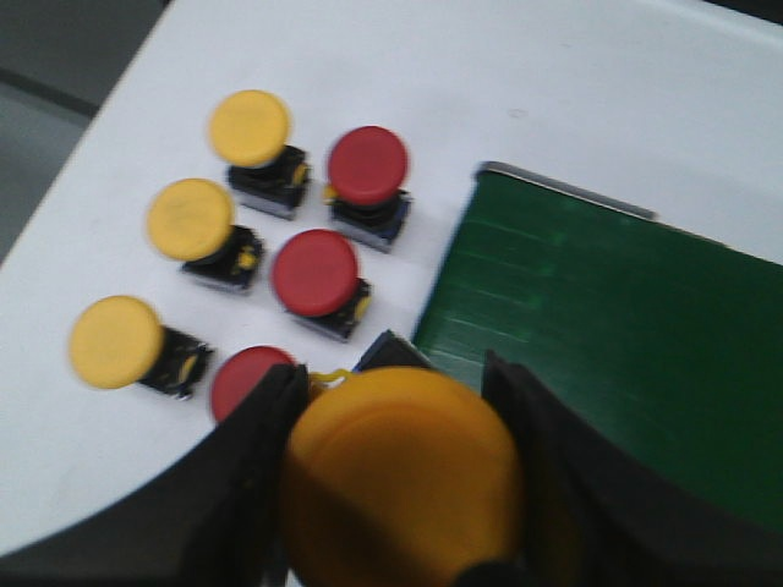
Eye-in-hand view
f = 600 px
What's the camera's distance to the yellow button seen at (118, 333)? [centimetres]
Depth: 24.8 centimetres.
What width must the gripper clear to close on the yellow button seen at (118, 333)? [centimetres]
That'd be about 3.7 centimetres.
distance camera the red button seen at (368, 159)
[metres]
That's 0.267 metres.
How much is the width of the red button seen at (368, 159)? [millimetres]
About 35 millimetres, judging by the image.
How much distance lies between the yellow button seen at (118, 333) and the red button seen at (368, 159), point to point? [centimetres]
Close to 12.8 centimetres.
